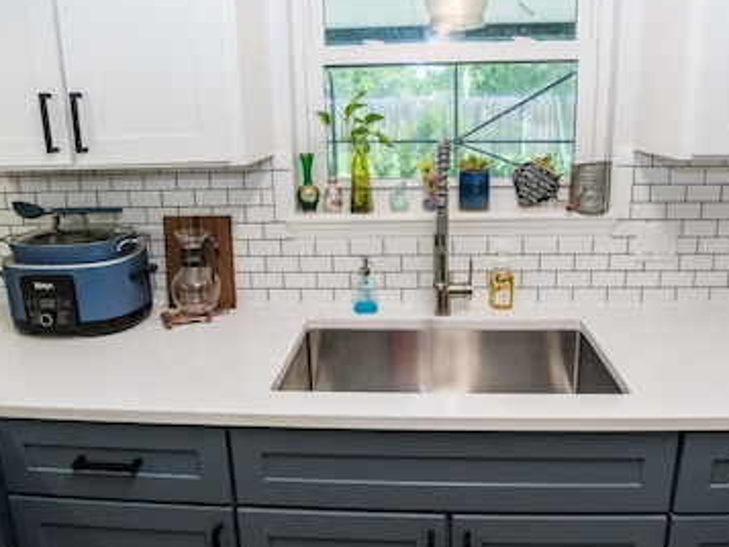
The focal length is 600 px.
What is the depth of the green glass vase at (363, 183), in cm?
183.4
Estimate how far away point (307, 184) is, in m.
1.854
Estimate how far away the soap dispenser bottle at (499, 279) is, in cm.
180.0
